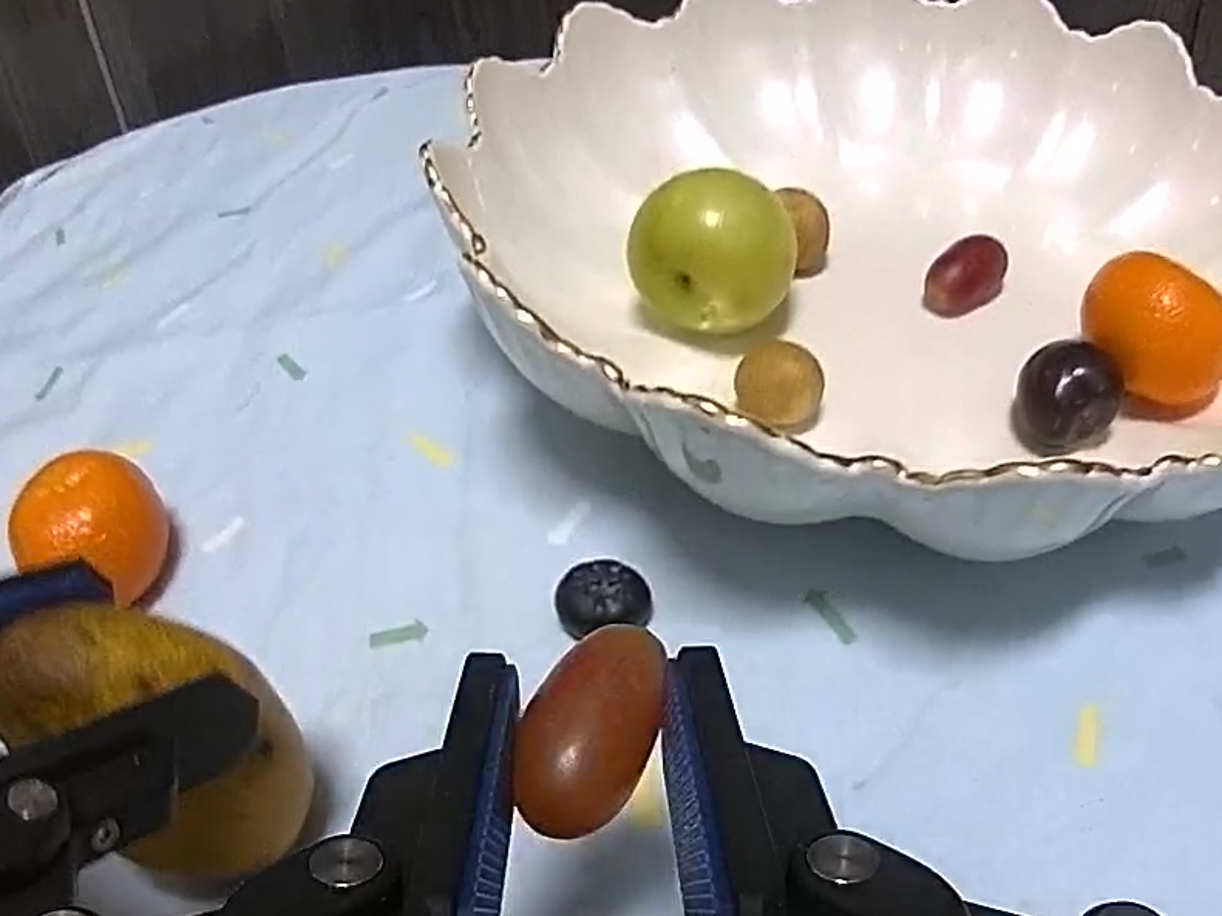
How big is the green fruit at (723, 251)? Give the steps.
Actual span ≈ 4.7 cm
Opposite edges: (626, 251), (796, 251)
Span in the image = 796 - 626 = 170 px
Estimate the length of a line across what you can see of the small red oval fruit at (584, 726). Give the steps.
Actual span ≈ 1.6 cm
Opposite edges: (530, 699), (647, 758)
Span in the image = sqrt((647 - 530)^2 + (758 - 699)^2) = 131 px
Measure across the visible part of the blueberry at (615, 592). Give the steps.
Actual span ≈ 2.2 cm
Opposite edges: (554, 605), (648, 586)
Span in the image = sqrt((648 - 554)^2 + (605 - 586)^2) = 96 px
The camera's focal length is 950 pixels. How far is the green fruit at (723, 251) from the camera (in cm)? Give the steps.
Distance = focal length * actual span / span in the image = 950 * 4.7 / 170 = 26.3 cm
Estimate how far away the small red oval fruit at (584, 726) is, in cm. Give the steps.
Distance = focal length * actual span / span in the image = 950 * 1.6 / 131 = 11.6 cm
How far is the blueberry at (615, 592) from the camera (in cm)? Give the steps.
Distance = focal length * actual span / span in the image = 950 * 2.2 / 96 = 21.8 cm
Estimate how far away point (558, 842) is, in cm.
17.8
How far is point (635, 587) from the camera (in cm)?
21.4
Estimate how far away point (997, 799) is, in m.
0.172
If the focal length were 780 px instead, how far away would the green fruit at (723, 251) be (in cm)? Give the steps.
Distance = focal length * actual span / span in the image = 780 * 4.7 / 170 = 21.6 cm
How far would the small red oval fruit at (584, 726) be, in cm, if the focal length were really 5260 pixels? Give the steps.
Distance = focal length * actual span / span in the image = 5260 * 1.6 / 131 = 64.2 cm
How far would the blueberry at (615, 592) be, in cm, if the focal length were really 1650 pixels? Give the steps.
Distance = focal length * actual span / span in the image = 1650 * 2.2 / 96 = 37.8 cm
